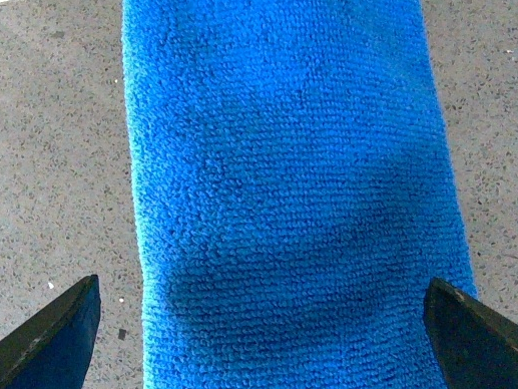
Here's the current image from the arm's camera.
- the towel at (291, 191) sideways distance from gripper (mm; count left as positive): -10
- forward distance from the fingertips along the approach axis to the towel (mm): 18
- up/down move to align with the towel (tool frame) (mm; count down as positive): -19
